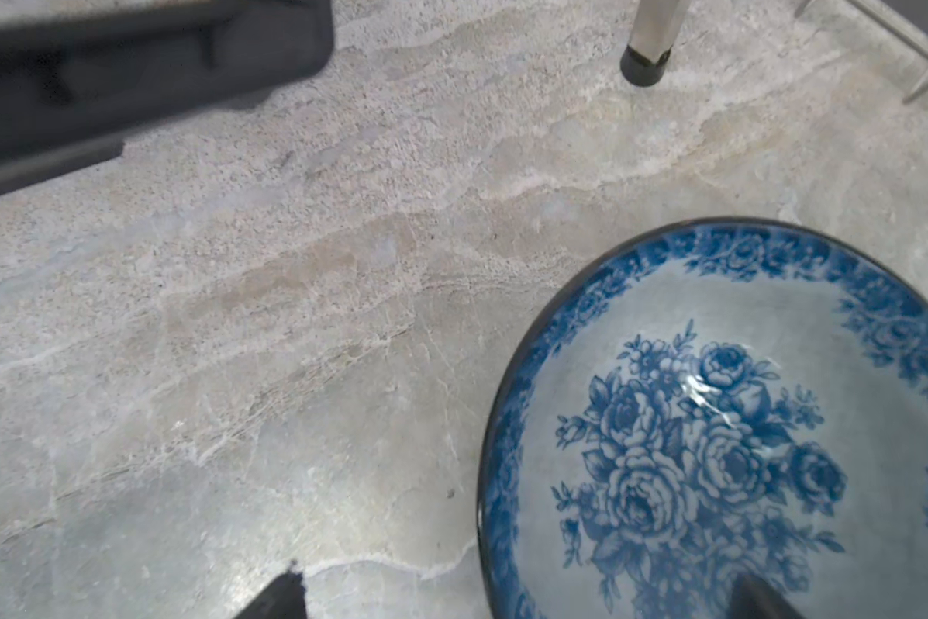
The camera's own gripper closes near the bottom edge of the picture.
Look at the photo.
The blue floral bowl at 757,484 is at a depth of 151 mm.
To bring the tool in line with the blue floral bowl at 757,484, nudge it right.
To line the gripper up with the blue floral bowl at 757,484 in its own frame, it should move 66 mm right and 22 mm down.
